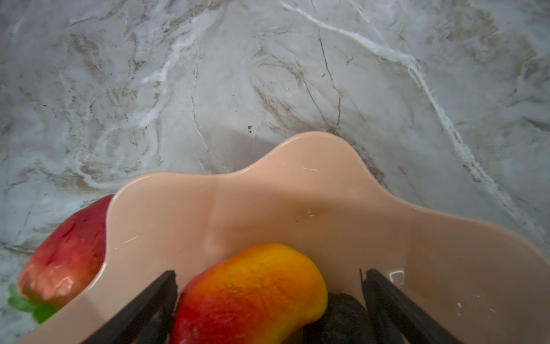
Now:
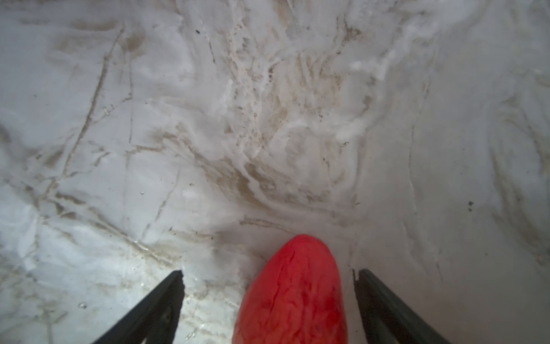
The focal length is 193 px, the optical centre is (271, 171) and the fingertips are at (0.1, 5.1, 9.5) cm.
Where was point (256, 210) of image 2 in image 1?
[90, 194]
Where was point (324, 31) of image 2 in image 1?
[122, 71]
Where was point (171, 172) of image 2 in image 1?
[33, 191]
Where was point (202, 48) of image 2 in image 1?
[48, 113]
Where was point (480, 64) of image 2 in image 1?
[230, 42]
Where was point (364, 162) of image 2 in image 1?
[162, 133]
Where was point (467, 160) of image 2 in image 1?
[238, 100]
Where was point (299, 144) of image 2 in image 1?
[115, 141]
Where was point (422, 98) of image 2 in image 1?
[194, 78]
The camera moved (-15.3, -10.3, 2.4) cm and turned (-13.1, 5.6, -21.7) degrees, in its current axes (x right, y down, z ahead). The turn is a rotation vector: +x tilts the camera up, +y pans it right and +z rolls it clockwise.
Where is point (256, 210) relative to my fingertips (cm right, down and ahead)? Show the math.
Same point in image 1: (90, 194)
Lens distortion: small
With the camera's turn undone = (90, 194) rotated by (13.1, -5.6, 21.7) degrees = (56, 67)
Shift in x = 56 − 256 = -200 px
Pixels from centre = 56 − 271 = -215 px
Depth = (focal length × move right − pixels from centre × move ahead) / shift = (193 × (-15.3) − (-215) × 2.4) / (-200) = (-2952.9 − (-516)) / (-200) = -2436.9 / (-200) = 12.2 cm
Right of the camera ≈ -0.9 cm
Down from the camera ≈ 2.3 cm
From the fingertips = (right, down, depth) − fingertips = (-0.9, 2.3, 12.2) − (0.1, 5.1, 9.5) = (-1.0, -2.8, 2.7) cm
Would closing now pinch that exact spot? no
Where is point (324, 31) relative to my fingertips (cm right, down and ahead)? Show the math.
Same point in image 1: (122, 71)
Lens distortion: small
With the camera's turn undone = (122, 71) rotated by (13.1, -5.6, 21.7) degrees = (126, -79)
Shift in x = 126 − 324 = -198 px
Pixels from centre = 126 − 271 = -145 px
Depth = (focal length × move right − pixels from centre × move ahead) / shift = (193 × (-15.3) − (-145) × 2.4) / (-198) = (-2952.9 − (-348)) / (-198) = -2604.9 / (-198) = 13.2 cm
Right of the camera ≈ 3.7 cm
Down from the camera ≈ -9.0 cm
From the fingertips = (right, down, depth) − fingertips = (3.7, -9.0, 13.2) − (0.1, 5.1, 9.5) = (3.6, -14.1, 3.7) cm
Would closing now pinch that exact spot? no
